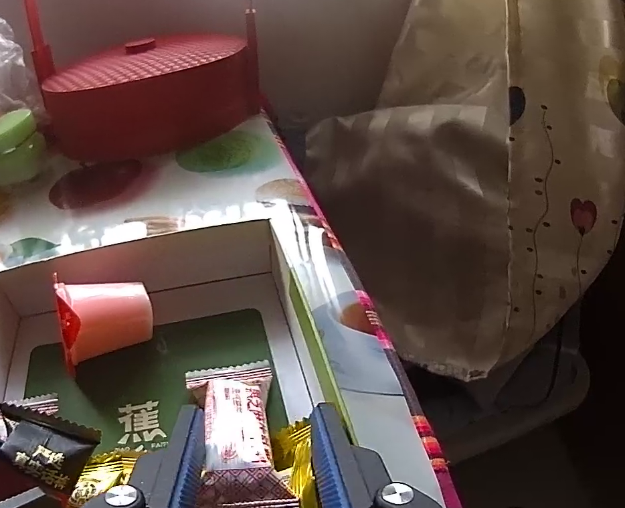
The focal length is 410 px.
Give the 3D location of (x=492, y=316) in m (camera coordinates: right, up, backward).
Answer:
(0.207, -0.064, -0.434)

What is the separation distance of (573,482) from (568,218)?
1.767 ft

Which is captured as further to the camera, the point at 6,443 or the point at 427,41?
the point at 427,41

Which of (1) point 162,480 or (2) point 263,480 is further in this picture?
(2) point 263,480

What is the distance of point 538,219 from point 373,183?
20.8 centimetres

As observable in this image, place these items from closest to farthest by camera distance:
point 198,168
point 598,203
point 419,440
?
point 419,440
point 198,168
point 598,203

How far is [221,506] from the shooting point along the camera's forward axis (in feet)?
0.335

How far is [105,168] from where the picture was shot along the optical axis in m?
0.319

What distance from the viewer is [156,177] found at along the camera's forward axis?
0.996 ft

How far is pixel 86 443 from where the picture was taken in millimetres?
106

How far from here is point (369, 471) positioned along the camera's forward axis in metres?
0.086

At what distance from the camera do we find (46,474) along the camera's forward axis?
9.1 cm

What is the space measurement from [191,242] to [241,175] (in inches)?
4.94

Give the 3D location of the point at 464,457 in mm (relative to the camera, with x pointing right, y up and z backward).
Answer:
(222, -273, -498)

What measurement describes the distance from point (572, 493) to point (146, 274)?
32.36 inches

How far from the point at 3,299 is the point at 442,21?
58.0 centimetres

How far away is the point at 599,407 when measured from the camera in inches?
23.68

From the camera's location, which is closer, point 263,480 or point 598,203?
point 263,480

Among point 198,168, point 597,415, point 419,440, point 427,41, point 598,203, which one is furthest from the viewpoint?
point 597,415

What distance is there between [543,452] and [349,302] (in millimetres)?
698

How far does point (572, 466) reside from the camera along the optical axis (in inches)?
23.89

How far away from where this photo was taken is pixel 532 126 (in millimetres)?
396

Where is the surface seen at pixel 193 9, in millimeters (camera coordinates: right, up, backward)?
(-139, 324, -453)
